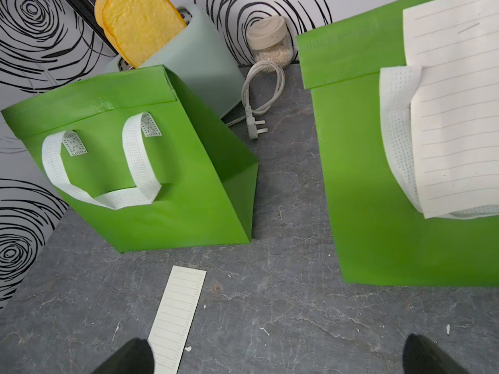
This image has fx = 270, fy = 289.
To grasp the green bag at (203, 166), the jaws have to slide left.
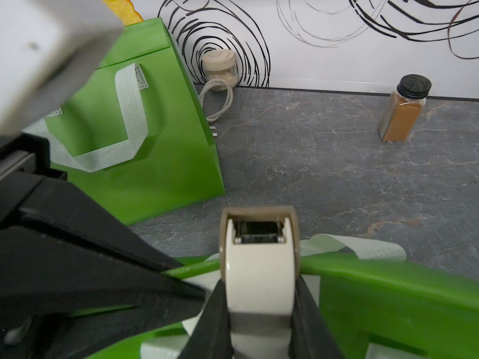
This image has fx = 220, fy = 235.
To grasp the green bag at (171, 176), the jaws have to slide left.
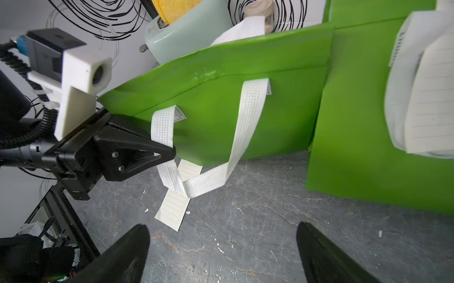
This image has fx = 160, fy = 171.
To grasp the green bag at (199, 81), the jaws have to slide left.
